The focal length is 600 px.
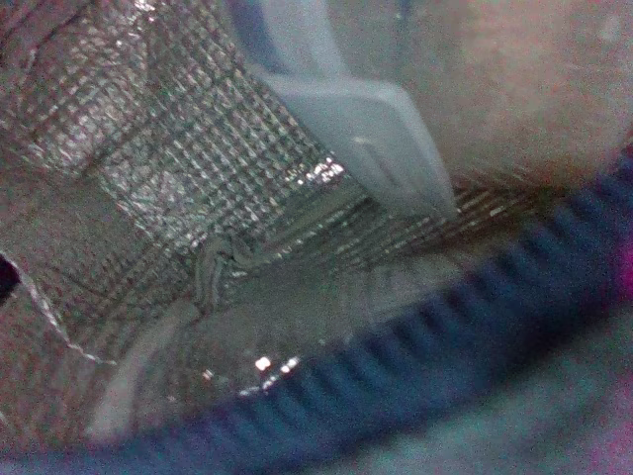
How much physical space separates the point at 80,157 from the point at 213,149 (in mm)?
54

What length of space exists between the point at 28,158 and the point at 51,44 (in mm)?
51

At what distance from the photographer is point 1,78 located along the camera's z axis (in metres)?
0.256

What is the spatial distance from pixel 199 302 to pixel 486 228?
11.5 centimetres

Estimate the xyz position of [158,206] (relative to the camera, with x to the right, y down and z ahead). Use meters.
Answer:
(-0.071, -0.015, 0.259)

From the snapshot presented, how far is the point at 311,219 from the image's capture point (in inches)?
9.63

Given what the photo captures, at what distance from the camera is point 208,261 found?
0.254 metres

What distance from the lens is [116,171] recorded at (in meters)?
0.255

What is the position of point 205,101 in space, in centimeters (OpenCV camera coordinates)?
(-5.0, -5.9, 25.4)

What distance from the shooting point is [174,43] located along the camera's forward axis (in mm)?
253

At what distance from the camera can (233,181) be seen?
255 mm

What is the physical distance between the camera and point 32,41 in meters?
0.256

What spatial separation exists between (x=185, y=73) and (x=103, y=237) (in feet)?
0.258

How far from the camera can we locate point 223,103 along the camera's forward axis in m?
0.254

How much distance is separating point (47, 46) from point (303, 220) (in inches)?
5.16

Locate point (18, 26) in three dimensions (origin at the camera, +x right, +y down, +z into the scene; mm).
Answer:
(-129, -91, 255)

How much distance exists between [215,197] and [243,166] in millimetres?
18

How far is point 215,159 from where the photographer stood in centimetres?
25.6
